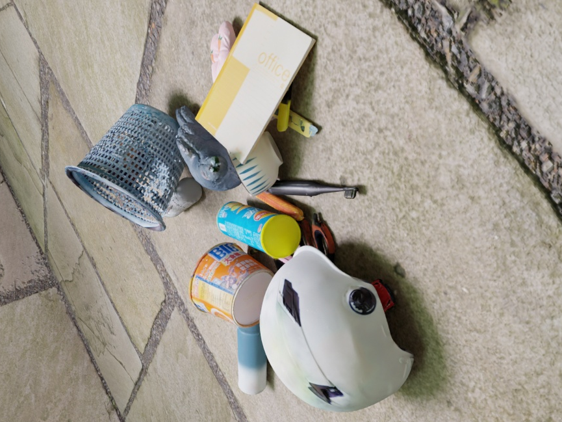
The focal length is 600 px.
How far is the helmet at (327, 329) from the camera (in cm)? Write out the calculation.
Opposite edges: (297, 248), (382, 400)
Physical span across the view ≈ 26.2 cm
Apparent span = √((382 - 297)² + (400 - 248)²) = 174 px
Distance = focal length × physical span / apparent span = 600 × 26.2 / 174 = 90.3 cm
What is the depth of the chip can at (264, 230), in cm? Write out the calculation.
Opposite edges: (220, 207), (299, 245)
Physical span across the view ≈ 15.2 cm
Apparent span = √((299 - 220)² + (245 - 207)²) = 88 px
Distance = focal length × physical span / apparent span = 600 × 15.2 / 88 = 103.6 cm
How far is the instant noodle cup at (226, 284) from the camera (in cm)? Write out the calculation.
Opposite edges: (193, 271), (262, 300)
Physical span across the view ≈ 14.5 cm
Apparent span = √((262 - 193)² + (300 - 271)²) = 75 px
Distance = focal length × physical span / apparent span = 600 × 14.5 / 75 = 116.0 cm
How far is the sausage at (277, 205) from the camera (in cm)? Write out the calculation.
Opposite edges: (259, 193), (304, 217)
Physical span across the view ≈ 8.7 cm
Apparent span = √((304 - 259)² + (217 - 193)²) = 51 px
Distance = focal length × physical span / apparent span = 600 × 8.7 / 51 = 102.4 cm
